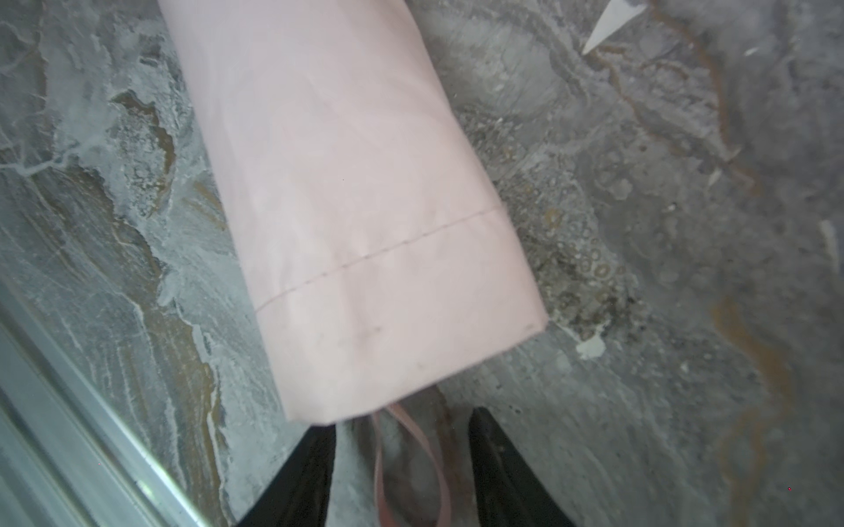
How far is the pink sleeve at column 388, row 275 from the end effector fingertips? Answer in centimetres. Round it. Write numbers in words. Six centimetres
